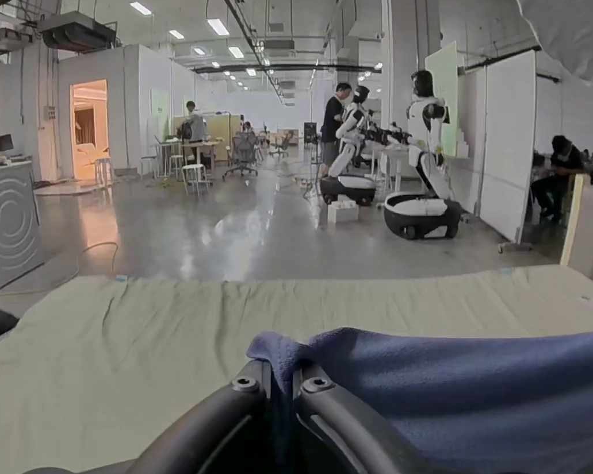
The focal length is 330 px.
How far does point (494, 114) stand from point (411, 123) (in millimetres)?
1022

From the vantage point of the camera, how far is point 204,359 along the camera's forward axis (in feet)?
2.189

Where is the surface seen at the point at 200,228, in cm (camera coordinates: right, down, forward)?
(-98.8, -7.8, 327.8)

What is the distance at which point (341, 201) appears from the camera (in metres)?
3.472

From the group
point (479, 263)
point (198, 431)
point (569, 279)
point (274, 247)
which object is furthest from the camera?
point (274, 247)

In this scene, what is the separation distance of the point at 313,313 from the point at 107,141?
23.054 feet

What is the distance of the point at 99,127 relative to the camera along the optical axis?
6046 millimetres

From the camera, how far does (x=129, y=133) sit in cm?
595.7

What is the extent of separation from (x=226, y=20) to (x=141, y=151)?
137.24 inches

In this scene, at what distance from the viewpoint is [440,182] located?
2.854 m

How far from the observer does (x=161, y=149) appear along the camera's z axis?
20.275 ft

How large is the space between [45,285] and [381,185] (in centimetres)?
395.5

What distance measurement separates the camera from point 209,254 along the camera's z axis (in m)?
2.637

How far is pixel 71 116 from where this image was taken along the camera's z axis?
562.5cm

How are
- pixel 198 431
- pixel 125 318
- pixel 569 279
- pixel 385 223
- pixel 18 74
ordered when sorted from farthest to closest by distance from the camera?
pixel 18 74 → pixel 385 223 → pixel 569 279 → pixel 125 318 → pixel 198 431

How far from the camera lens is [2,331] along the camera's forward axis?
0.649m

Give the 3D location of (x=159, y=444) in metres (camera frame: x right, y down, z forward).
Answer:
(-0.031, 0.049, 0.062)

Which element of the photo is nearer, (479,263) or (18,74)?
(479,263)

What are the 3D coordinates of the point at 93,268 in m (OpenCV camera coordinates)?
(-1.595, 0.263, 2.257)

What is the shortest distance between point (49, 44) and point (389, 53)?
6.642 meters

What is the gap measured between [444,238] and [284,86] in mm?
5116

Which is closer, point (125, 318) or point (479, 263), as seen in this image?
point (125, 318)
